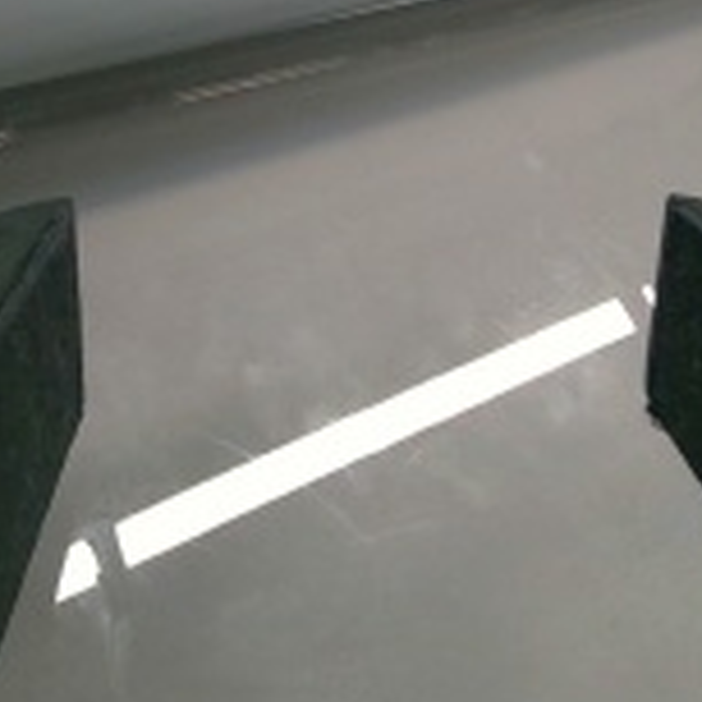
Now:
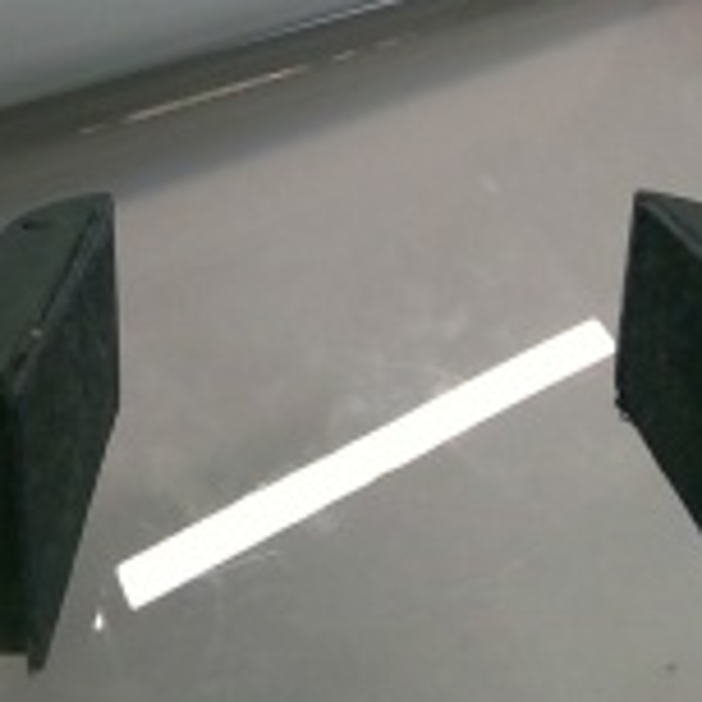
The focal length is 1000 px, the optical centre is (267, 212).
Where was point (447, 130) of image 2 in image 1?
[575, 114]
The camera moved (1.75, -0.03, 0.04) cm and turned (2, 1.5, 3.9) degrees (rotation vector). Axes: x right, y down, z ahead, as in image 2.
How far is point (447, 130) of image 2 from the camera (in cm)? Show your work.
In image 1: (575, 114)
Lens distortion: small
Corrected for the turn = (575, 114) rotated by (-2, -1.5, -3.9) degrees = (540, 130)
Shift in x = 540 - 447 = 93 px
Pixels from centre = 540 - 267 = 273 px
Depth = (focal length * move right - pixels from centre * move ahead) / shift = (1000 * 1.75 - 273 * 0.04) / 93 = (1750 - 10.92) / 93 = 1739.08 / 93 = 18.7 cm
